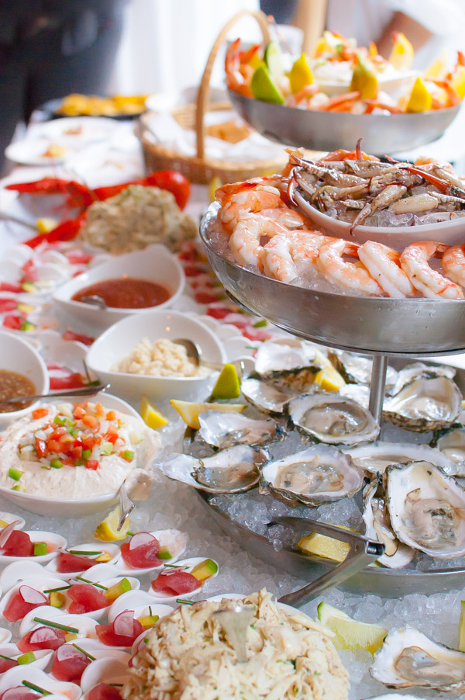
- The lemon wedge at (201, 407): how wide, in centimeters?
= 2.6
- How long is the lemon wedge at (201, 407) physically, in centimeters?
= 6.5
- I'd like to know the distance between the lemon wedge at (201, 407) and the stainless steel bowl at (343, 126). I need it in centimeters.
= 38.0
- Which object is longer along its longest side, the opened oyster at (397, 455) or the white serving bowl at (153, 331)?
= white serving bowl
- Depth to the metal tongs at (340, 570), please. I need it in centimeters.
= 67.3
